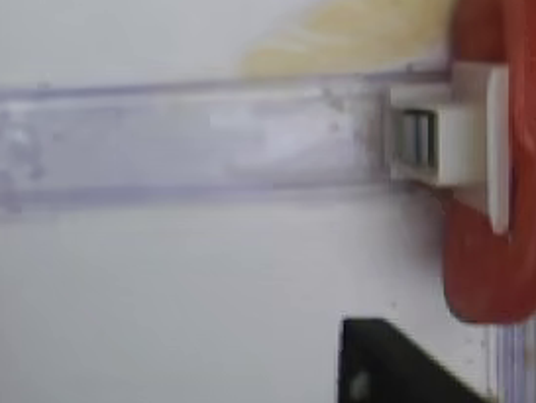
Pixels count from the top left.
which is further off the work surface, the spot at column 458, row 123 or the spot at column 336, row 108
The spot at column 458, row 123 is higher.
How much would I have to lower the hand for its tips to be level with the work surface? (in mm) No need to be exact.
I'd estimate 163 mm.
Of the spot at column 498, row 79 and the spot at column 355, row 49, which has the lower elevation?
The spot at column 355, row 49 is lower.
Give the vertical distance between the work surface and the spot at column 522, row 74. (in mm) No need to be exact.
Its height is 48 mm.
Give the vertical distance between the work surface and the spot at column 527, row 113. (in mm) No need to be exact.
It's 49 mm up.
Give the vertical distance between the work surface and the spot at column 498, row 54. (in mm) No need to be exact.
It's 34 mm up.
